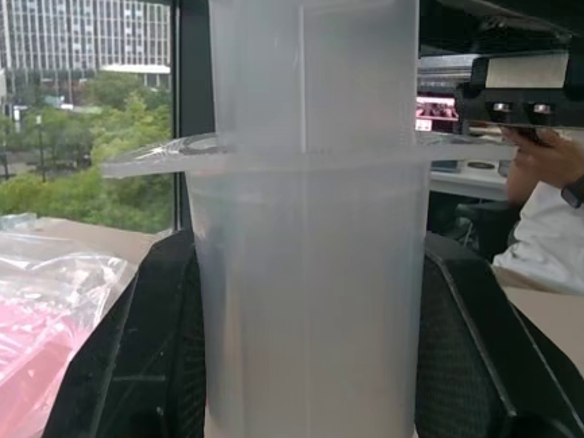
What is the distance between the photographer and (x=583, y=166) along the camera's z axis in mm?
927

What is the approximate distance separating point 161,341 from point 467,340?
0.037 meters

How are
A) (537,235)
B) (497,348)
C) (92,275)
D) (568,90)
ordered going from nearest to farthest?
(497,348) < (568,90) < (92,275) < (537,235)

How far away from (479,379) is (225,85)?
1.96 inches

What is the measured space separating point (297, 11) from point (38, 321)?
0.370 metres

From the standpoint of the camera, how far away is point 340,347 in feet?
0.255

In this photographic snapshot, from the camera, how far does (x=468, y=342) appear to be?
2.60 inches

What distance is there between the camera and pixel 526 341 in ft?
0.214

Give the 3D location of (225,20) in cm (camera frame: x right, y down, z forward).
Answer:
(-0.9, -2.7, 7.3)

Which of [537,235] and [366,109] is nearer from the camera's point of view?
[366,109]

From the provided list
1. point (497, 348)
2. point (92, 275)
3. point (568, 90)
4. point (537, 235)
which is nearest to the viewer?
point (497, 348)

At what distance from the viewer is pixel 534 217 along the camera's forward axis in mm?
1014

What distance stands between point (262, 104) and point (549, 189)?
1.056 metres

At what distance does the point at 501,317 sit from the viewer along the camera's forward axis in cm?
6.9

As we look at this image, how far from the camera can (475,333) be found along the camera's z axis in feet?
0.218

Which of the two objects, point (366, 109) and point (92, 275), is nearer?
point (366, 109)

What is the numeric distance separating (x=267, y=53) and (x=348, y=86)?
12mm

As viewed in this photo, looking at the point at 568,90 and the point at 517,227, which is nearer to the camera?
the point at 568,90

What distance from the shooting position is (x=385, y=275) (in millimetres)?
76

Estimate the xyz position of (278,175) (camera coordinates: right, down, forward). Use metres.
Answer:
(-0.002, -0.006, 0.072)

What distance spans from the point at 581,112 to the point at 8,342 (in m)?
0.361

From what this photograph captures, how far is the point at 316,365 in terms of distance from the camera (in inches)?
3.09

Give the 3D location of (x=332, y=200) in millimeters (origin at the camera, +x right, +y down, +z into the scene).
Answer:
(5, -2, 72)
